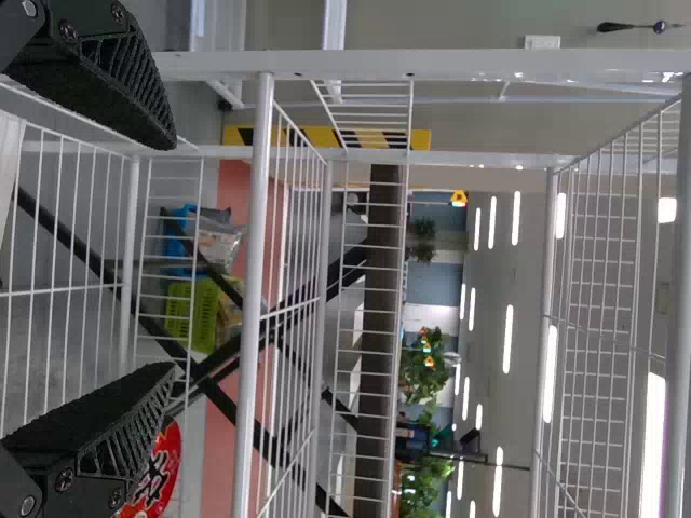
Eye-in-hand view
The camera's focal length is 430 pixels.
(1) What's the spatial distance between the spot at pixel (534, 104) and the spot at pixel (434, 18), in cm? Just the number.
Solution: 47
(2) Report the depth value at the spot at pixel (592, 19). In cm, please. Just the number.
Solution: 143
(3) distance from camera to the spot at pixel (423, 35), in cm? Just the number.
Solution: 152
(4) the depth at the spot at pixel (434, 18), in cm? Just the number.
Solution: 151
